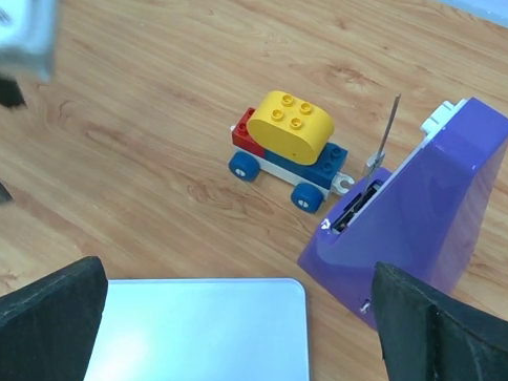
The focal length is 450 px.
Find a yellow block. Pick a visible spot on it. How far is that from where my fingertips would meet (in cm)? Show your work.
Where the fingertips would meet: at (236, 270), depth ≈ 14.9 cm
Yellow block: at (288, 124), depth ≈ 34.2 cm
Ahead = object depth − fingertip depth = 34.2 − 14.9 = 19.3 cm
Right of the fingertips ≈ 3.1 cm
Down from the fingertips ≈ -8.7 cm
Straight-line distance = √(ahead² + right² + down²) = √(19.3² + 3.1² + (-8.7)²) = 21.4 cm
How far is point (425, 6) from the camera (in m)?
0.507
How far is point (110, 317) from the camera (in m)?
0.367
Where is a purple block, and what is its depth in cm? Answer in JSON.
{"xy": [411, 229], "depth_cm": 24.4}
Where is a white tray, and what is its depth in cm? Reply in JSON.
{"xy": [202, 348], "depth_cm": 35.5}
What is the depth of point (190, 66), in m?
0.479
